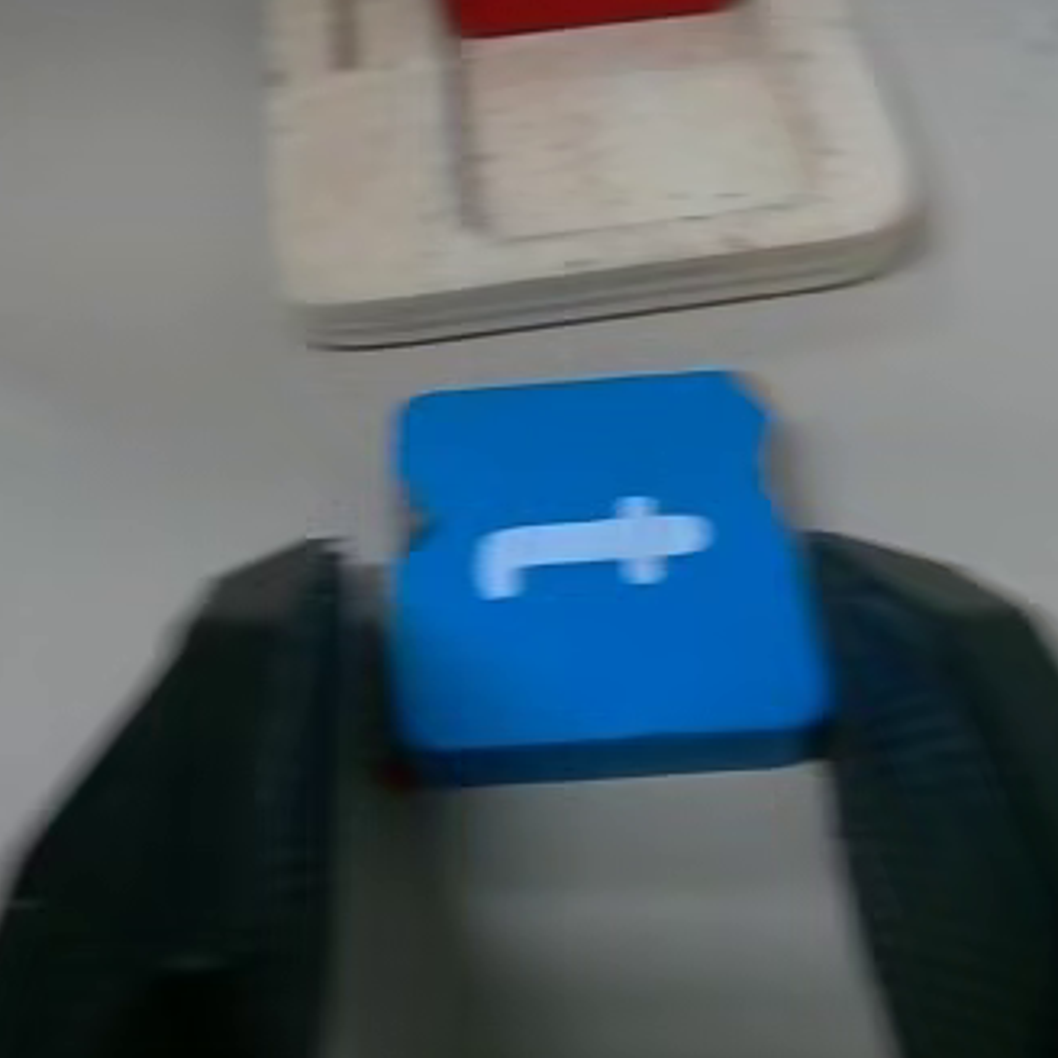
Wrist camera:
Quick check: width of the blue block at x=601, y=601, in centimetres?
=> 2.9
